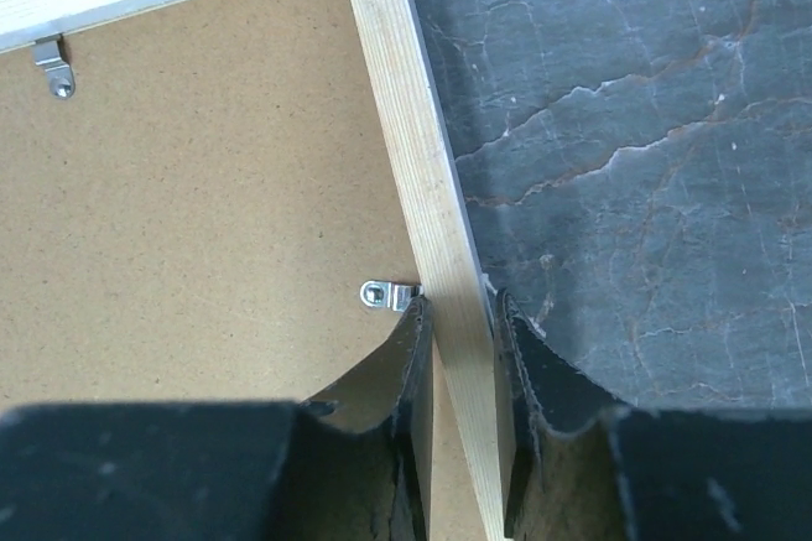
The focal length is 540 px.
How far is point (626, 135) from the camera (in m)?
0.16
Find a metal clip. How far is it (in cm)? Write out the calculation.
Location: (47, 48)
Edges: (44, 38), (64, 99)
Apparent span = √((64 - 44)² + (99 - 38)²) = 64 px
True span ≈ 1.8 cm
Depth = focal length · true span / apparent span = 540 · 1.8 / 64 = 15.2 cm
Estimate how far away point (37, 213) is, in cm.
16.3
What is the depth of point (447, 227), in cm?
15.1
